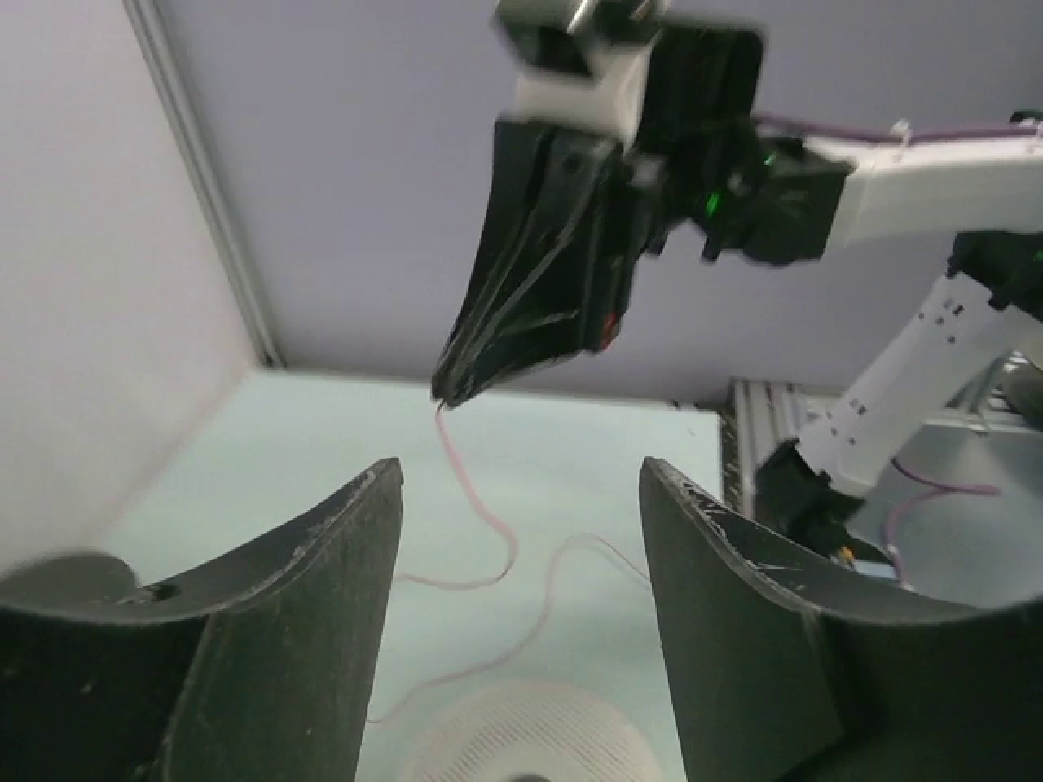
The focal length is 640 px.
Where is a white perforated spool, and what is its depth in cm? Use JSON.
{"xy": [523, 732], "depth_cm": 48.1}
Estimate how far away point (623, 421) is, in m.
0.85
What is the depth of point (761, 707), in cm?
7.5
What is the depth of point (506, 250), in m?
0.28
